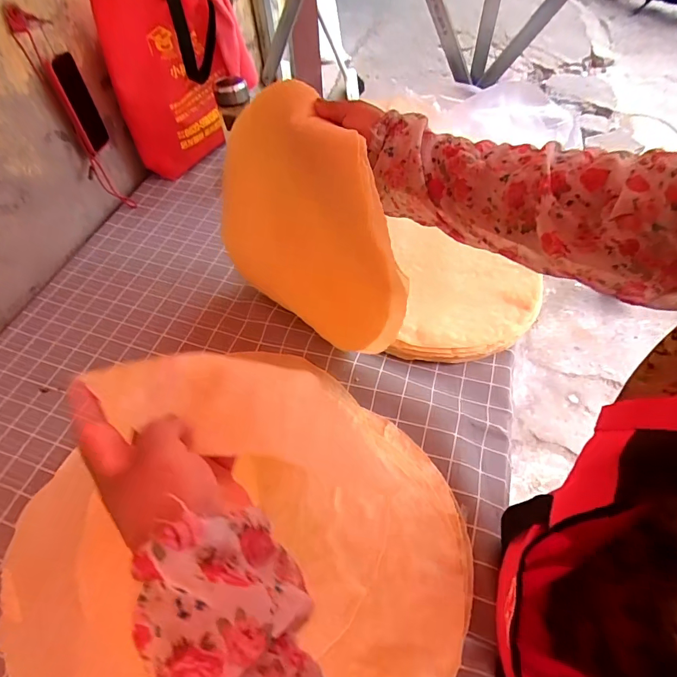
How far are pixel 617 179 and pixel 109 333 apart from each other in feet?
2.293

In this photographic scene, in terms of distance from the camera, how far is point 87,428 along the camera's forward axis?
0.860ft

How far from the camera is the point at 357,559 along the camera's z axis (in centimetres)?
46.8

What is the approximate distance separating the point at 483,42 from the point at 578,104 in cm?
145.5

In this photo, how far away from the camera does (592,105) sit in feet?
7.429

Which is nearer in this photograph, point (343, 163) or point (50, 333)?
point (343, 163)

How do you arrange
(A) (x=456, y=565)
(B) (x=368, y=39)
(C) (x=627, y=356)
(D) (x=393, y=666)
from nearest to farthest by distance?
(D) (x=393, y=666)
(A) (x=456, y=565)
(C) (x=627, y=356)
(B) (x=368, y=39)

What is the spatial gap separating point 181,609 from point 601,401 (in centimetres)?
149.1

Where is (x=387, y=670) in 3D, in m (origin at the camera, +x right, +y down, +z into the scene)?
(0.048, 0.326, 0.412)

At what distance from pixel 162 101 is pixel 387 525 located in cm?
88.3

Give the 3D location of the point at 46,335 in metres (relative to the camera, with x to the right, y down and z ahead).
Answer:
(-0.479, -0.005, 0.687)

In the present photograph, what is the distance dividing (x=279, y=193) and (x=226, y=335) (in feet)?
0.814

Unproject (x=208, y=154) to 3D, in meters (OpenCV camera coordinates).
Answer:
(-0.299, -0.421, 0.958)

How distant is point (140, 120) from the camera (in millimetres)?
855

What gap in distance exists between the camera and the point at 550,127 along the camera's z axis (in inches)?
32.54

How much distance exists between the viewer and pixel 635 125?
2.198m

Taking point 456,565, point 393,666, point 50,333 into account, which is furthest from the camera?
point 50,333

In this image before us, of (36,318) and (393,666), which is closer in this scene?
(393,666)

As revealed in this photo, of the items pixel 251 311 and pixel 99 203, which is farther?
pixel 99 203

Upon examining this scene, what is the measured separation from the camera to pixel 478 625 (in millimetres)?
490

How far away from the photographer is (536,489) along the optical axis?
121.4 centimetres

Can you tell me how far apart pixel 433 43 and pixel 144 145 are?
2051 millimetres

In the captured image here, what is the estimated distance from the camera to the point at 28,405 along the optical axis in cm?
60.8
